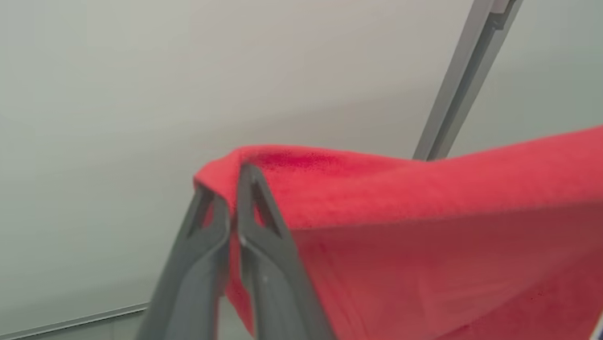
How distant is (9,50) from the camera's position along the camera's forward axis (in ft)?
0.86

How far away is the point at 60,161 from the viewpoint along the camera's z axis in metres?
0.34

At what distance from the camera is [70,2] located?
260 mm

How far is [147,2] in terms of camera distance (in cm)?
28.1

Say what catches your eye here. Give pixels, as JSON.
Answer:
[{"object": "garment", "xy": [490, 242]}]
